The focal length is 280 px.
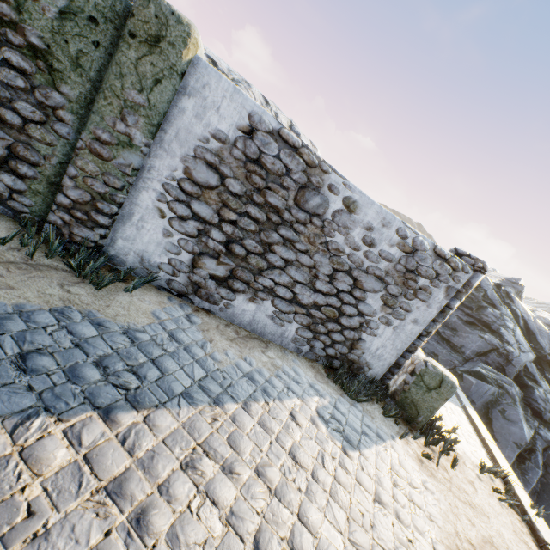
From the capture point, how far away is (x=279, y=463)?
109 inches

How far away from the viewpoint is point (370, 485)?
10.6 ft

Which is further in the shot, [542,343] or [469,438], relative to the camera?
[542,343]

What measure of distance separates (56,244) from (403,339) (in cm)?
579

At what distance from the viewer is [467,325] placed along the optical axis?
12469 mm

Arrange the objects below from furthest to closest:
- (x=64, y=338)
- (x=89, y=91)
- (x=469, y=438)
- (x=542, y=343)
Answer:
(x=542, y=343) > (x=469, y=438) > (x=89, y=91) > (x=64, y=338)

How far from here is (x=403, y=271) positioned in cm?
478

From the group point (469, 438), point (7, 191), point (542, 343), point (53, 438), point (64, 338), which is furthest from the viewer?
point (542, 343)

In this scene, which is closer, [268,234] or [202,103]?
[202,103]

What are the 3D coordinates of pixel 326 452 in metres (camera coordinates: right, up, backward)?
(0.62, -2.13, -3.30)

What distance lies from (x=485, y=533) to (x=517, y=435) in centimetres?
849

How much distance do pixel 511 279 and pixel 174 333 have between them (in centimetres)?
2333

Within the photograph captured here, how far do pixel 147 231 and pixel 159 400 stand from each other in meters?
2.39

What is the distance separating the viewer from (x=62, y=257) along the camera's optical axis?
357 cm

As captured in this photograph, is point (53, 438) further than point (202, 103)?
No

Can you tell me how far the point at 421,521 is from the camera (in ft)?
10.6

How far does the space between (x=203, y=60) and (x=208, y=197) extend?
5.29 ft

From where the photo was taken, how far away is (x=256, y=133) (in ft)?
12.2

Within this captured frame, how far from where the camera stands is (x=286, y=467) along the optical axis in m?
2.77

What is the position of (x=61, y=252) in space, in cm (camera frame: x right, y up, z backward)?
(-277, 30, -356)

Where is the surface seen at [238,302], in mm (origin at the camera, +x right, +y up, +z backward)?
(-605, -463, -4559)

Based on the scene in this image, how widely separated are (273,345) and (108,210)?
325 centimetres

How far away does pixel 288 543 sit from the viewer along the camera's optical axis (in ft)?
7.11
